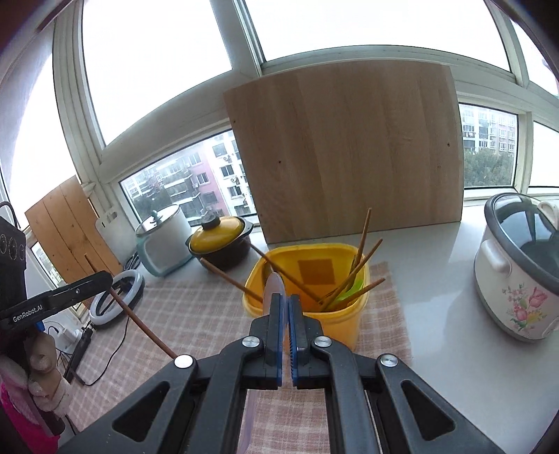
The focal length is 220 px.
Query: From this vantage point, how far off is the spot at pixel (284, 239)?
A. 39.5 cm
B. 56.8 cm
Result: B
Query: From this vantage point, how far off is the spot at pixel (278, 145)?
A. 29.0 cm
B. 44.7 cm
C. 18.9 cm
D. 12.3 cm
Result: B
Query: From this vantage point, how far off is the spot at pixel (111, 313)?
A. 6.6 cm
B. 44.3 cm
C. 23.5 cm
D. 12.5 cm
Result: B
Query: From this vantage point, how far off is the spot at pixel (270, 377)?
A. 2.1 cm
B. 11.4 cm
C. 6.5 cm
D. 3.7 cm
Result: C
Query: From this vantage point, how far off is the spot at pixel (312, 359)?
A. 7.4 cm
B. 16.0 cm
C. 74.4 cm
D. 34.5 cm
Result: A
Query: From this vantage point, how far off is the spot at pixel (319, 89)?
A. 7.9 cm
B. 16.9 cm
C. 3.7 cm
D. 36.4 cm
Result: D
